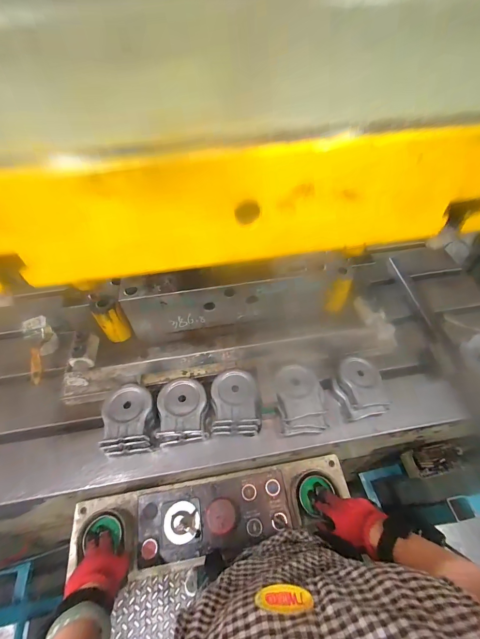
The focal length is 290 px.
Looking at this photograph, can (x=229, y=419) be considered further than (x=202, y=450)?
No

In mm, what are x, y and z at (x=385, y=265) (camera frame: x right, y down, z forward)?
(470, -175, 948)

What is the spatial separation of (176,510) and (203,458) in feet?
0.345

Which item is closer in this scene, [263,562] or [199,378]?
[263,562]

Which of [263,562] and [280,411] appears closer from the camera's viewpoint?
[263,562]

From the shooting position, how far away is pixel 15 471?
59.2 centimetres

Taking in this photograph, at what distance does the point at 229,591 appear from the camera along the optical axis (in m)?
0.299

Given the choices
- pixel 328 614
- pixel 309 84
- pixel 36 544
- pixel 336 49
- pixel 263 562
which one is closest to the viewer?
pixel 328 614

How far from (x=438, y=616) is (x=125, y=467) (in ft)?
1.801

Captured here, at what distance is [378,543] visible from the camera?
421mm

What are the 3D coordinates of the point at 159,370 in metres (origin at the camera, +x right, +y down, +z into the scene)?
(-0.186, 0.119, 0.679)

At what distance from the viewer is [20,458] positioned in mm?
604

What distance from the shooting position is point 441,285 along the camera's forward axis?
1026mm

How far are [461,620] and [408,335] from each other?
2.190ft

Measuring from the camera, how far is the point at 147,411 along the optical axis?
596mm

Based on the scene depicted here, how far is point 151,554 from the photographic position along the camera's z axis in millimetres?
547

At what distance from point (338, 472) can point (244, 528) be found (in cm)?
22.5

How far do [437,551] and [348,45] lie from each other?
780mm

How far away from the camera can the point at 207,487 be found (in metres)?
0.625

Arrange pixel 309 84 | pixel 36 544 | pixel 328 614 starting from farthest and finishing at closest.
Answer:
pixel 36 544, pixel 309 84, pixel 328 614

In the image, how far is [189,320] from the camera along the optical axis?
1.892 ft

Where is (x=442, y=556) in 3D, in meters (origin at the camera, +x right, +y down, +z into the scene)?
(0.254, 0.297, 0.367)

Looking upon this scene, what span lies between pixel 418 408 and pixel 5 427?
0.986m
